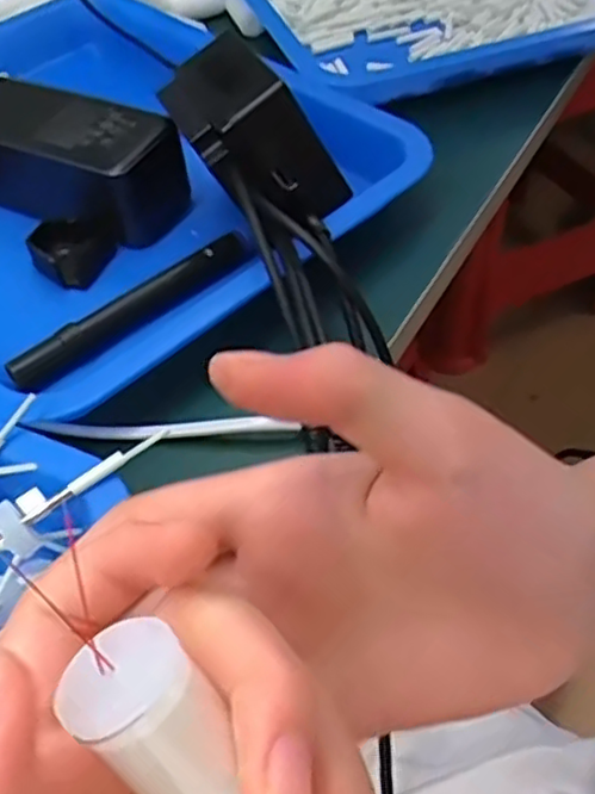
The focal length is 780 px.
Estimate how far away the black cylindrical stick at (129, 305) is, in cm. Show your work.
Edge pixels: (13, 382), (243, 240)
True span ≈ 12.5 cm
Span in the image = √((243 - 13)² + (382 - 240)²) = 270 px
Depth = focal length × true span / span in the image = 780 × 12.5 / 270 = 36.1 cm
